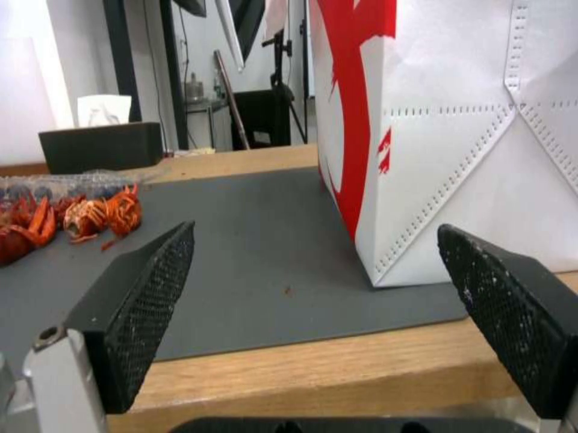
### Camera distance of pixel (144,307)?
around 8.5 centimeters

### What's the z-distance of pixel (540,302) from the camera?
around 7.5 centimeters

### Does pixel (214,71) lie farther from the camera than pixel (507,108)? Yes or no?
yes

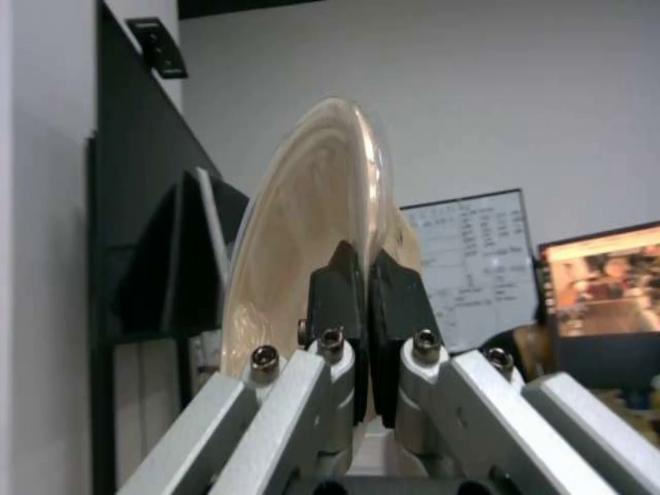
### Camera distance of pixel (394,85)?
around 269.9 centimeters

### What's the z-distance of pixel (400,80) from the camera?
around 270.1 centimeters

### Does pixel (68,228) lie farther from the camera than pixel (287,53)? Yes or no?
no

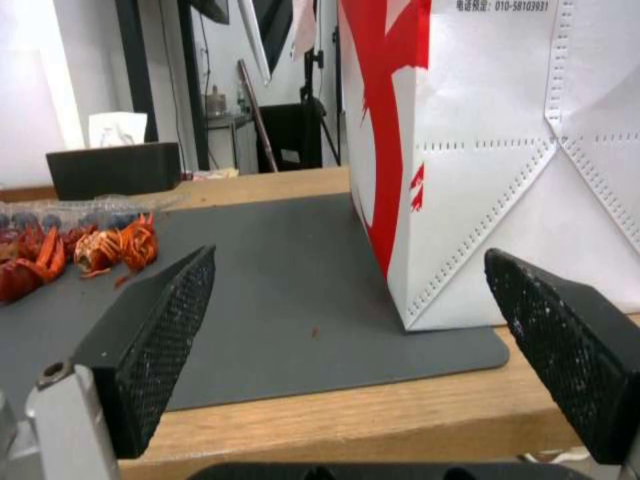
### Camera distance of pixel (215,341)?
around 23.5 centimeters

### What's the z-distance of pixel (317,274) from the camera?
around 31.2 centimeters

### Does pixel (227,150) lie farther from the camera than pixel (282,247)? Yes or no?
yes

